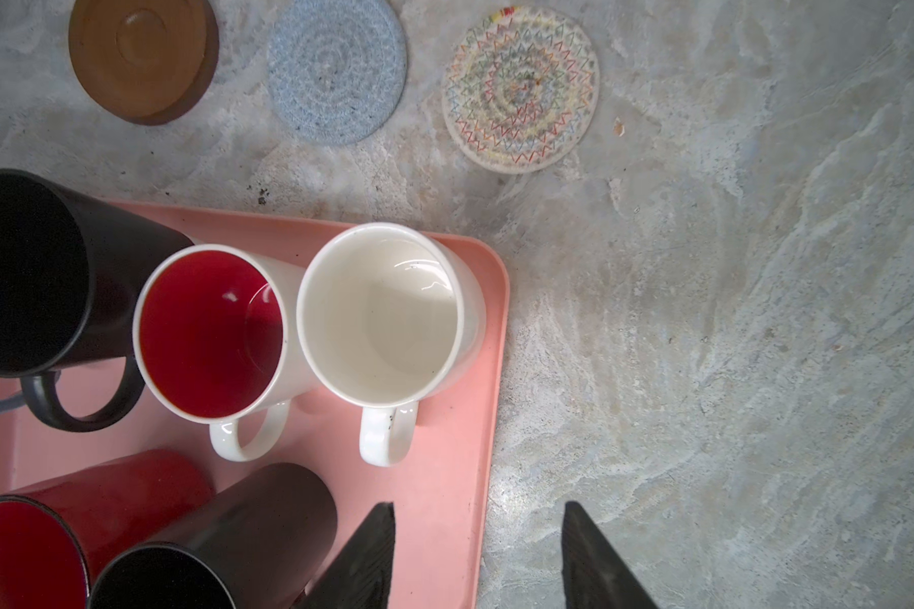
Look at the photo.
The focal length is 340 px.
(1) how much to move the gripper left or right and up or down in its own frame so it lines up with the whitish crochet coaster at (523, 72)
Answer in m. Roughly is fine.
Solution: In the end effector's frame, pointing the fingers straight at the whitish crochet coaster at (523, 72) calls for a shift of 0.04 metres right and 0.13 metres up.
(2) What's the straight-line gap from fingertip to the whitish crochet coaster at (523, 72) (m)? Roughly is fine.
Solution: About 0.26 metres from the whitish crochet coaster at (523, 72).
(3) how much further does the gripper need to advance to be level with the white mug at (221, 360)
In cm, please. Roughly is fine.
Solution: About 13 centimetres, forward only.
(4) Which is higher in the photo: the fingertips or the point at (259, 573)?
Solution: In the photo, the fingertips appear higher than the point at (259, 573).
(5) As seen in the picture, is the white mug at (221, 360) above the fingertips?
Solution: Yes.
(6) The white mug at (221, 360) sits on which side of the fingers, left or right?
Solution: left
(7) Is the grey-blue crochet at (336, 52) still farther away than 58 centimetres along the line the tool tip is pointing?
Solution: no
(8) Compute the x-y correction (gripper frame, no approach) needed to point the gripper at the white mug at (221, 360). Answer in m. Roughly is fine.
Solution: The sideways and vertical offset from the gripper's axis to the white mug at (221, 360) is 0.16 metres left and 0.03 metres down.
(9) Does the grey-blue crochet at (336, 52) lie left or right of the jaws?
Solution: Left for the grey-blue crochet at (336, 52).
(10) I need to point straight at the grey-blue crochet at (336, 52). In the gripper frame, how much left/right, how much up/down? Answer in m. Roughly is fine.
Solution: The sideways and vertical offset from the gripper's axis to the grey-blue crochet at (336, 52) is 0.09 metres left and 0.14 metres up.
